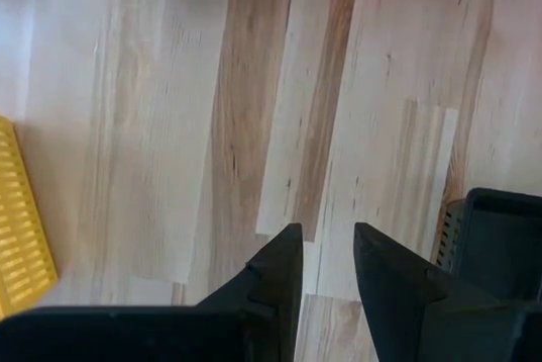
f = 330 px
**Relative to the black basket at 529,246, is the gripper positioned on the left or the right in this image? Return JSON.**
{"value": "left"}

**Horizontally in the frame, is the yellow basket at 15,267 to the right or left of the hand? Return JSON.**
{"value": "left"}

